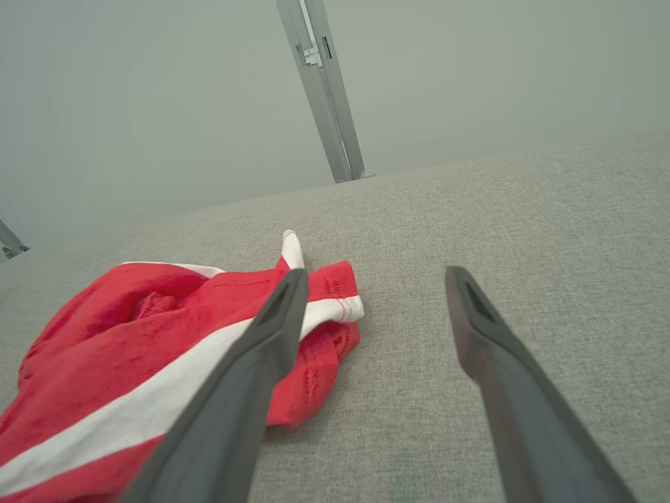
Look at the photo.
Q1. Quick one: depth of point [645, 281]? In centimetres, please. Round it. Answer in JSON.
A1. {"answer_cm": 19}

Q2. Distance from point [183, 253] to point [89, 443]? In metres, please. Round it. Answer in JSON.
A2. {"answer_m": 0.24}

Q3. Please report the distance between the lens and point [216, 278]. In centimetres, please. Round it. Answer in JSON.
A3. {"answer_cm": 27}

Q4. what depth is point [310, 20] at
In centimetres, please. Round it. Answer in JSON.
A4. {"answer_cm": 57}

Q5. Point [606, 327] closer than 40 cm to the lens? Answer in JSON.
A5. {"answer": true}

